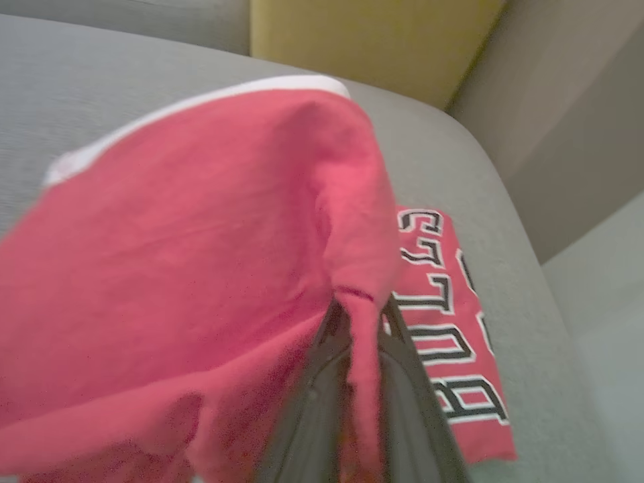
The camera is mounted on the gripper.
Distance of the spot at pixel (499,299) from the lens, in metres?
0.255
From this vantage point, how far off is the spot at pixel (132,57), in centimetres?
32.3
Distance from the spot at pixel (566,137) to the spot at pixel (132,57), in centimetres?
45.6
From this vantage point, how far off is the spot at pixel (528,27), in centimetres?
37.7
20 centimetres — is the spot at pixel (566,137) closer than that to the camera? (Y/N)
N.
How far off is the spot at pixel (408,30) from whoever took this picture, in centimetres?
42.2
